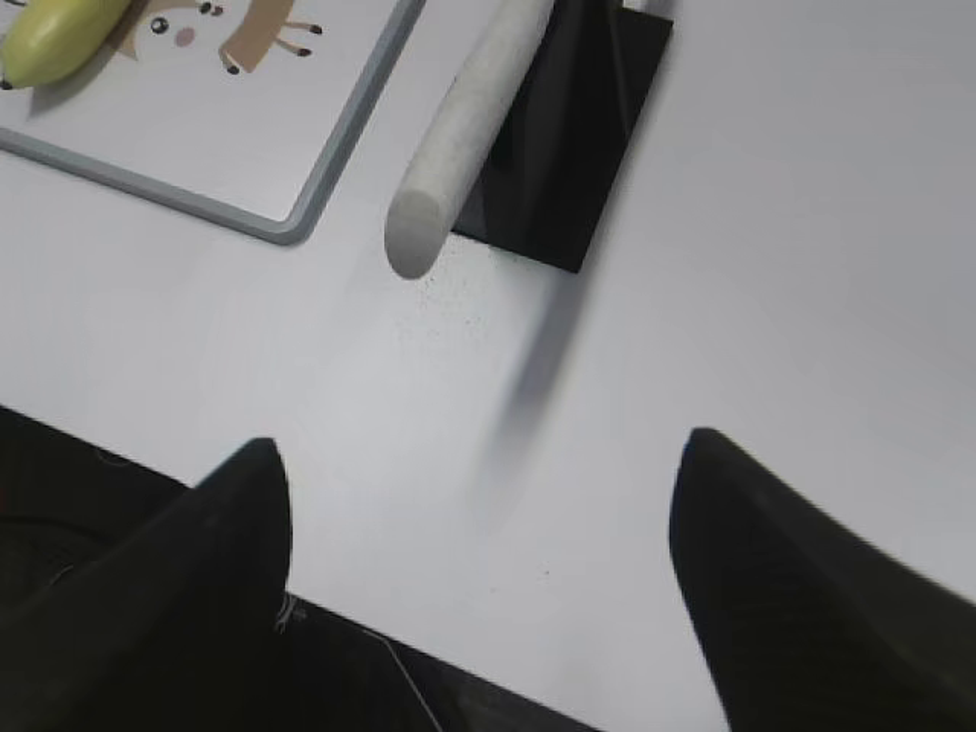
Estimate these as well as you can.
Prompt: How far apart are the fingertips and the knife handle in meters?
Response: 0.131 metres.

